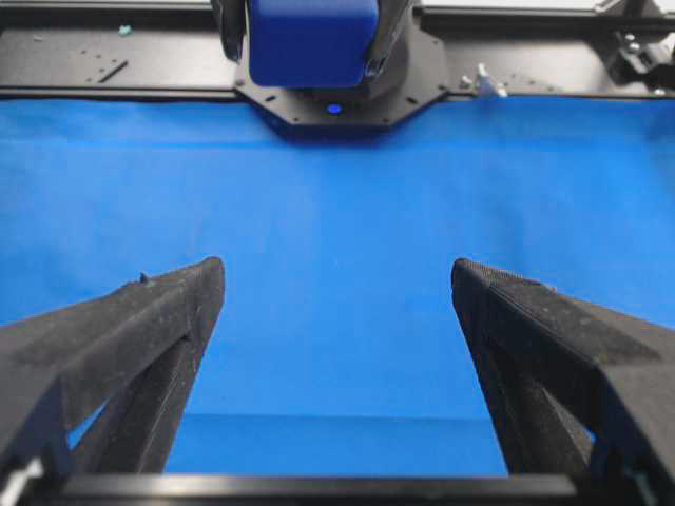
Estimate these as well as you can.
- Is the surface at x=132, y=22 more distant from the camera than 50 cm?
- yes
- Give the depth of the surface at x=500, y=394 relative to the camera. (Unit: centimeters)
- 13.3 cm
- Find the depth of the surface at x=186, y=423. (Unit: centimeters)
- 40.4 cm
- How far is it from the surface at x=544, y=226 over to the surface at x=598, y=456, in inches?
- 18.2 in
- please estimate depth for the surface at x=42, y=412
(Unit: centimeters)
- 8.9 cm
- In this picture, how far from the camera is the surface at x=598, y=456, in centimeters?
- 9.0 cm
